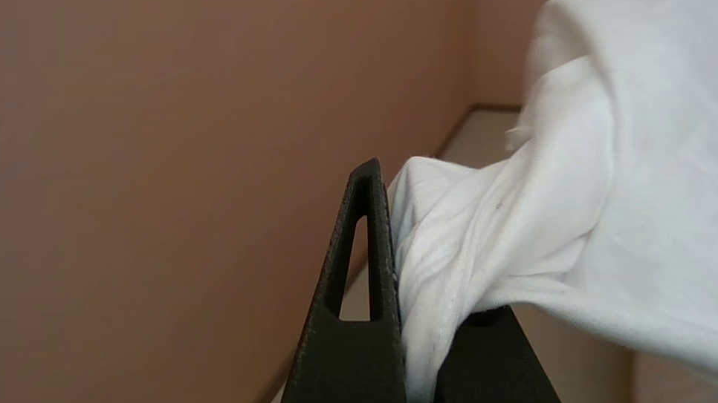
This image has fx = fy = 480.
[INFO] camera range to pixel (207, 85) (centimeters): 75.4
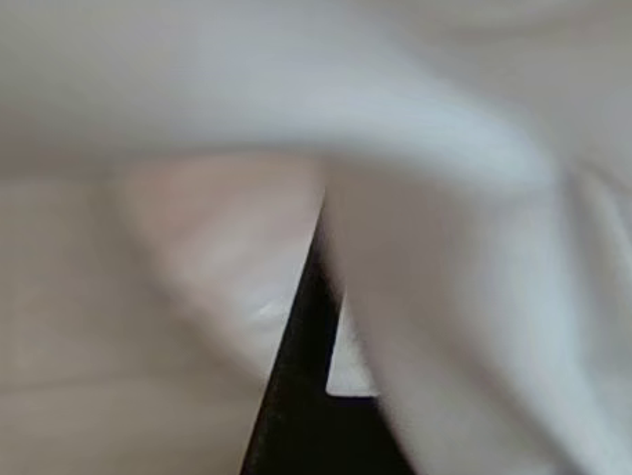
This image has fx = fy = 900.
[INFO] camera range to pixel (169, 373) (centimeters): 81.6
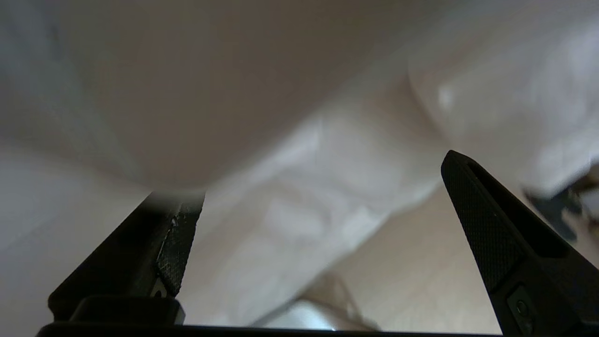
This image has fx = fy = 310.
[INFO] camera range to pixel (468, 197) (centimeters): 10.5
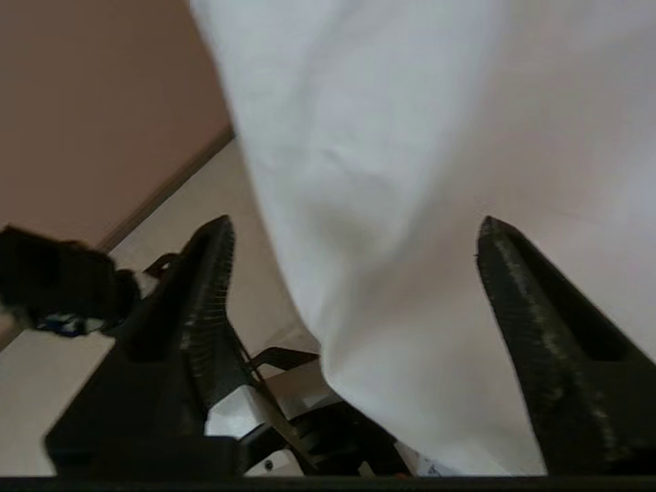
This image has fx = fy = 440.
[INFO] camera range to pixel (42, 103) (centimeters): 89.3
